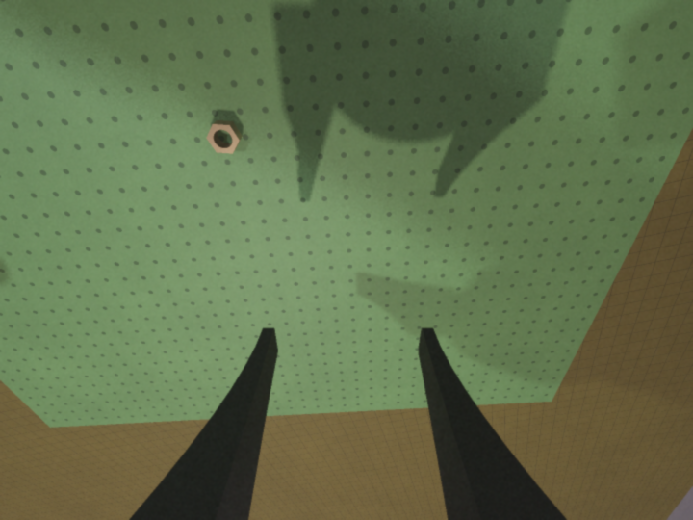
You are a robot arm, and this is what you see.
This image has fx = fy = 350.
Prompt: Find the distance between the nut at pixel (218, 142) and the camera. Round it.
Response: 16 centimeters

Prompt: Range to pixel (183, 18)? Round it.
Response: 14 centimeters

Prompt: Give an estimate of the distance between pixel (6, 0) and the nut at pixel (218, 142). Round it.
Response: 9 centimeters

